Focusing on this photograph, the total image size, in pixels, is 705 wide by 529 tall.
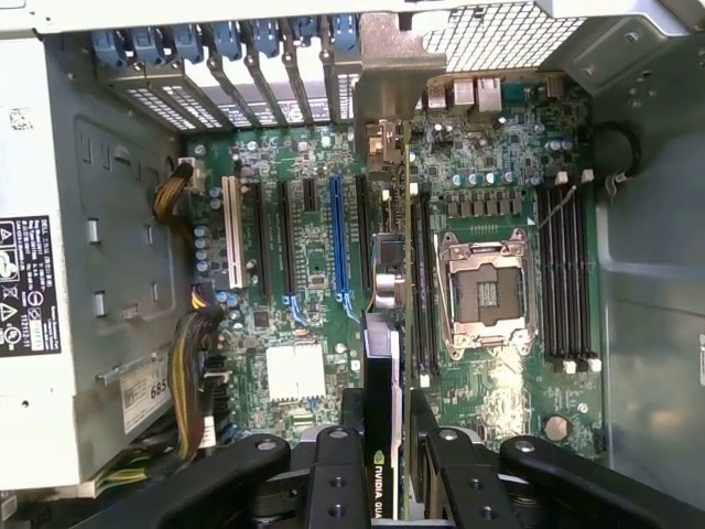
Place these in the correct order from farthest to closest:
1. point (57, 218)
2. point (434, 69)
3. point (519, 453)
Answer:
point (57, 218)
point (434, 69)
point (519, 453)

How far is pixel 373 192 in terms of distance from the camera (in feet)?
1.109

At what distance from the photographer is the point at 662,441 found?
11.28 inches

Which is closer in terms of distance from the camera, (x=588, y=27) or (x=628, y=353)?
(x=588, y=27)

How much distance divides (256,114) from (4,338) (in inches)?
7.95

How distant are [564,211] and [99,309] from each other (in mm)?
329

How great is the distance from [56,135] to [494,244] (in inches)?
11.44

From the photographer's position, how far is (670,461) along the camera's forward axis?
27.9 centimetres

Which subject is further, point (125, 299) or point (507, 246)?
point (507, 246)

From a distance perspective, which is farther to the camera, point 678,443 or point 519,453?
point 678,443

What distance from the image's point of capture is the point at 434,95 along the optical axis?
1.067 feet

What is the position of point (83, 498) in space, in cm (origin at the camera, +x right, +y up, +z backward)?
(-17.2, -14.7, -27.5)

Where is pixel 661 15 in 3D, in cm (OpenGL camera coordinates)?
(14.9, 12.2, -20.9)

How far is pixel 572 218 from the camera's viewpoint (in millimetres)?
344

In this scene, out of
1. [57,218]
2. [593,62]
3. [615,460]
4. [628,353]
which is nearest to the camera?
[57,218]

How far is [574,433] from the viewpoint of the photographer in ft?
1.159

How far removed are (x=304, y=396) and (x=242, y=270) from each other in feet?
0.364

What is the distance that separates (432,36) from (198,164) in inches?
7.55

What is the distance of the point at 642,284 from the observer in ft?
0.989

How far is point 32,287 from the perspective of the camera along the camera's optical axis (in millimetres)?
202

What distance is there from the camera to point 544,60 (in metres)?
0.294

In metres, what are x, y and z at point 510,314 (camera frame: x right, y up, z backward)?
(0.126, -0.036, -0.347)

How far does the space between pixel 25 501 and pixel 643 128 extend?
445 millimetres
